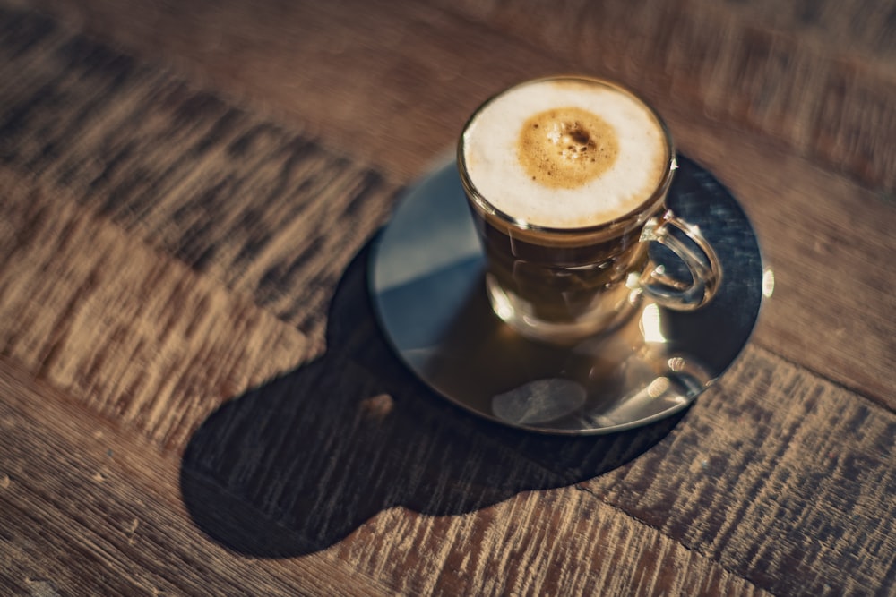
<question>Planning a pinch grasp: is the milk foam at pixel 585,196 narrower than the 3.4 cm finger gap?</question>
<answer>nope</answer>
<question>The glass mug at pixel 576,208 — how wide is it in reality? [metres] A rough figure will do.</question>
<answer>0.07 m</answer>
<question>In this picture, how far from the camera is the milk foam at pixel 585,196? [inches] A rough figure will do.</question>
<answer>14 in</answer>
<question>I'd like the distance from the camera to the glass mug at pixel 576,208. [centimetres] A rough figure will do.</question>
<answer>34 cm</answer>
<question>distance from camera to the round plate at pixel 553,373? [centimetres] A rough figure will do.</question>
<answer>37 cm</answer>
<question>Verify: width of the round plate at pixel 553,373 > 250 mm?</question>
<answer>nope</answer>
